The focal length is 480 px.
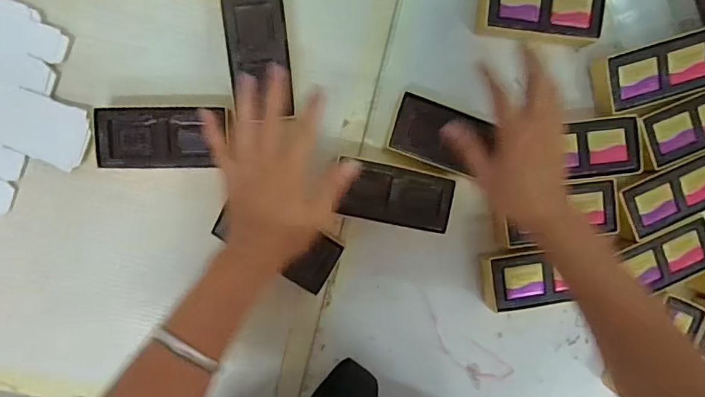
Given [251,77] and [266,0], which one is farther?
[266,0]

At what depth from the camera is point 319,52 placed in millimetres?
464

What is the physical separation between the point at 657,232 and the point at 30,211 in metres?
0.598

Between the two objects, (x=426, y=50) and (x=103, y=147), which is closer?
(x=103, y=147)

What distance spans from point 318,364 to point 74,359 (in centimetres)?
23.7

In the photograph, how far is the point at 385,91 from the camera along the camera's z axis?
0.472 meters

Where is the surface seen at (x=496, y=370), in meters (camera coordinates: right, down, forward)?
(0.152, 0.181, 0.503)

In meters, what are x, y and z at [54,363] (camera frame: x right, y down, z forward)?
(-0.287, 0.160, 0.469)

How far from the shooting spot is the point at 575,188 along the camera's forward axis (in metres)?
0.466

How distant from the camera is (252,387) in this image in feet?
1.580

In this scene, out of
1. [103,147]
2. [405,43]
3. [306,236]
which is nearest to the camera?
[306,236]

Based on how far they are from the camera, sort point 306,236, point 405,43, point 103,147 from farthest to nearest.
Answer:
point 405,43 > point 103,147 > point 306,236

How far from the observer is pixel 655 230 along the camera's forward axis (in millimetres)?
471

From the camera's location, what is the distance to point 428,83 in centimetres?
47.1

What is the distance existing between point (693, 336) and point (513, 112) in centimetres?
32.3

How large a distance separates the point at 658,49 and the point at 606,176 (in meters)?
0.129

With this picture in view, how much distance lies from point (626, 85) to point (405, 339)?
0.330 m

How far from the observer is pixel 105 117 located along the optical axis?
0.424 meters

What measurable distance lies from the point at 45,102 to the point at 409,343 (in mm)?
412

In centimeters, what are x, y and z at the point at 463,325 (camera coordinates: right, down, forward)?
(11.5, 13.1, 49.7)

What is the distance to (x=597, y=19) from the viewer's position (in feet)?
1.499

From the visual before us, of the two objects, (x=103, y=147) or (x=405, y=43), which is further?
(x=405, y=43)

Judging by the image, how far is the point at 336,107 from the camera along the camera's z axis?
468 millimetres
